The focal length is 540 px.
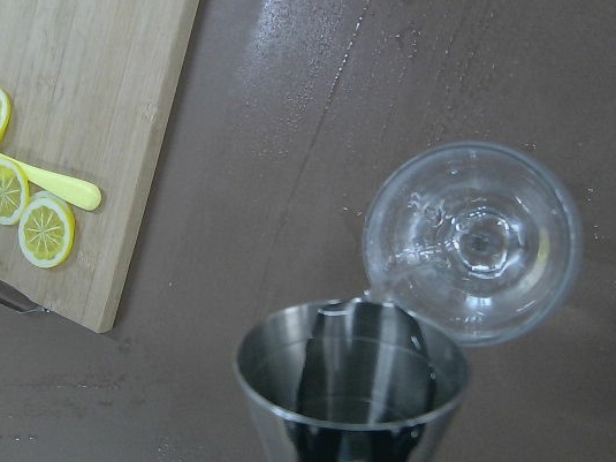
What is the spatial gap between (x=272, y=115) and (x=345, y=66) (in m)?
0.065

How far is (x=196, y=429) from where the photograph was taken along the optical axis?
421mm

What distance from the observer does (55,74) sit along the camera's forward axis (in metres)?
0.455

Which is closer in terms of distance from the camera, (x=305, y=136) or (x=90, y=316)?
(x=305, y=136)

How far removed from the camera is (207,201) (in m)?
0.420

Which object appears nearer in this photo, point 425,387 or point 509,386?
point 425,387

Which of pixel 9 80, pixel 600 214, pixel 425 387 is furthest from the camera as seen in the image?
pixel 9 80

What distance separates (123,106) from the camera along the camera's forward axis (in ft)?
1.410

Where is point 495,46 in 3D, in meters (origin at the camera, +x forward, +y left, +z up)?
(0.347, -0.120, 0.118)

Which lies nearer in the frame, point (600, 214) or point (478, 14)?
point (600, 214)

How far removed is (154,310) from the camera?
1.432 ft

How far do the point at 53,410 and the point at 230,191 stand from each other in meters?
0.262

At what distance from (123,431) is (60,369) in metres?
0.083

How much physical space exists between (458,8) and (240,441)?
347 mm

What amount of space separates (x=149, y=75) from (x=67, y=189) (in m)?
0.116

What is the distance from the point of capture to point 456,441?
35.1 cm

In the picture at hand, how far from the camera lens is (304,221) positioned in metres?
0.391

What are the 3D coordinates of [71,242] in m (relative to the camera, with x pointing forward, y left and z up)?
(0.440, 0.195, -0.010)

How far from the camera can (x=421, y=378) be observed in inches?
7.01

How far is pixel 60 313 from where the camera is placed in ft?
1.472

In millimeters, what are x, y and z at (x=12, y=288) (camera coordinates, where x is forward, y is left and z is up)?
(487, 273, -53)

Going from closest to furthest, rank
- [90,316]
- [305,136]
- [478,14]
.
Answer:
[478,14] < [305,136] < [90,316]

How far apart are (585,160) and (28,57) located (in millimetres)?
450
